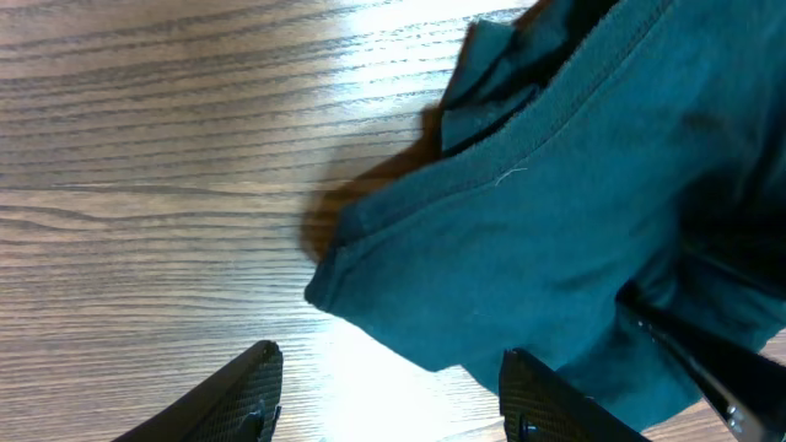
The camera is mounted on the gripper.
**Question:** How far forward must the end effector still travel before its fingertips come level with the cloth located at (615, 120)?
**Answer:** roughly 9 cm

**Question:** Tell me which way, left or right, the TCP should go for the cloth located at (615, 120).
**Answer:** right

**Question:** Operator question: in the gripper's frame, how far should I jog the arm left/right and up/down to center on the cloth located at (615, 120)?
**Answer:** 9 cm right / 4 cm up

